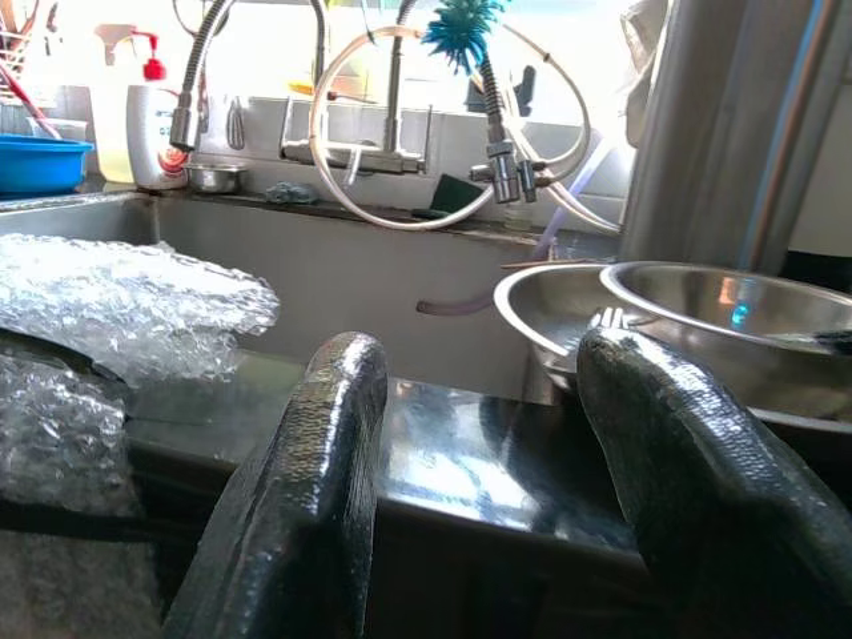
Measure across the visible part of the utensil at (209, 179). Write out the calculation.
Physical size ≈ 6.9 cm
Opposite edges: (188, 179), (241, 179)
Apparent size = 241 - 188 = 53 px
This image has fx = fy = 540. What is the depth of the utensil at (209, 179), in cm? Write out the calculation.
Depth = focal length · physical size / apparent size = 540 · 6.9 / 53 = 70.3 cm
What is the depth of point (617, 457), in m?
0.086
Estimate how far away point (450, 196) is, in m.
0.656
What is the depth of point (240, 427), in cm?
18.2
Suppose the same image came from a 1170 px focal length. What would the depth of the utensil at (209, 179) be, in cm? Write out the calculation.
Depth = focal length · physical size / apparent size = 1170 · 6.9 / 53 = 152.3 cm
